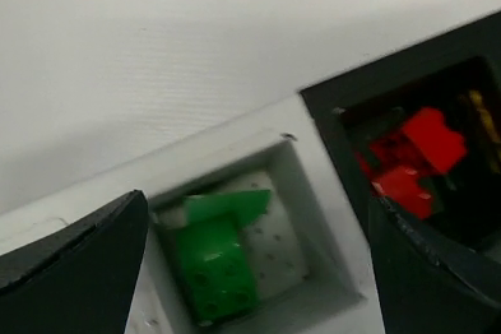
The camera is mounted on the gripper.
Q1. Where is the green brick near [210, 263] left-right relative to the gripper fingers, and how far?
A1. 2.8 centimeters left.

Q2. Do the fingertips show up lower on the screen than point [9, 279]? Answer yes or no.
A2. No.

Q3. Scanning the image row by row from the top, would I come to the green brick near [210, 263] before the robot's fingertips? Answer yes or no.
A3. No.

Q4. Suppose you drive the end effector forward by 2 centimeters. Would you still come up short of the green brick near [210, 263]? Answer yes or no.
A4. Yes.

